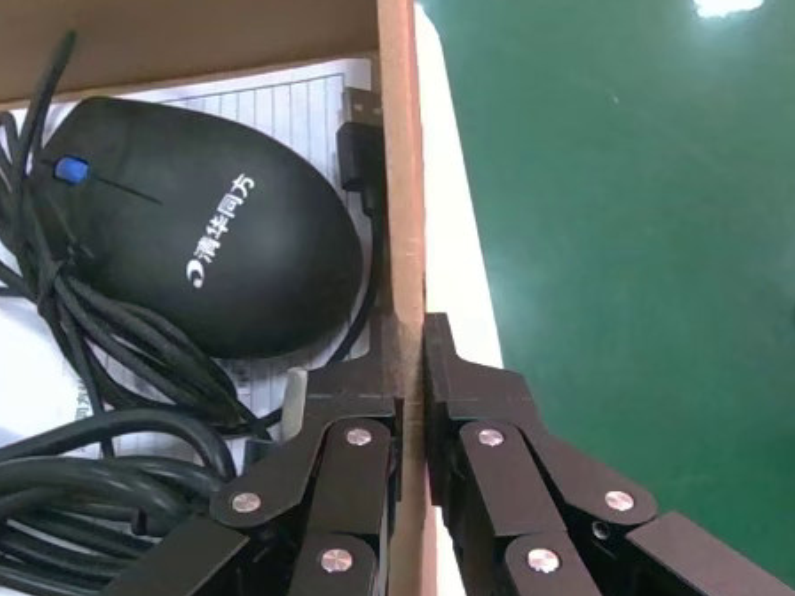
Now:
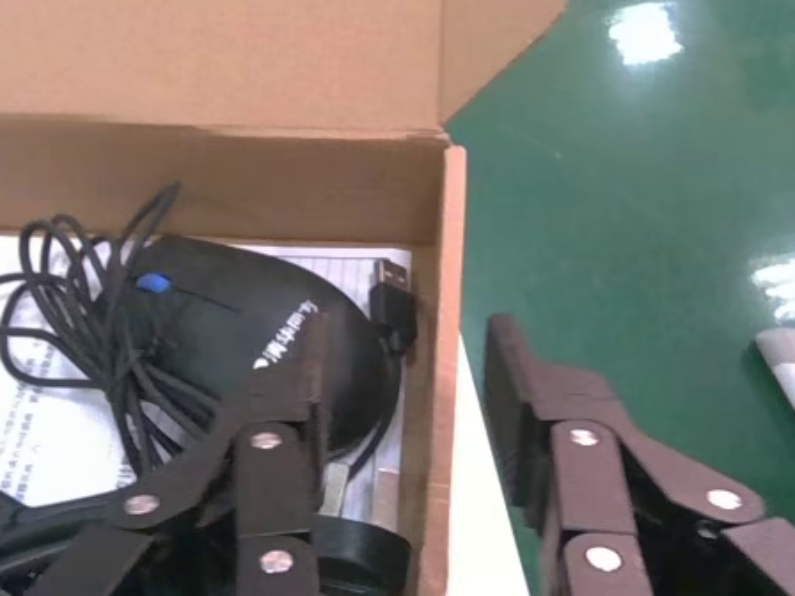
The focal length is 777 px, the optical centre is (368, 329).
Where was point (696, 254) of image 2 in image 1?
[755, 204]
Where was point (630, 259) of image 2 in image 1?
[686, 207]
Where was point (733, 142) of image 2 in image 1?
out of view
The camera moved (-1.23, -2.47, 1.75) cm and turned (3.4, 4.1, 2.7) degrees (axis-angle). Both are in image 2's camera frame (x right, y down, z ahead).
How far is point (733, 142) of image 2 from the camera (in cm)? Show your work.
In image 1: out of view, so can't triangulate
Estimated depth: about 109.9 cm
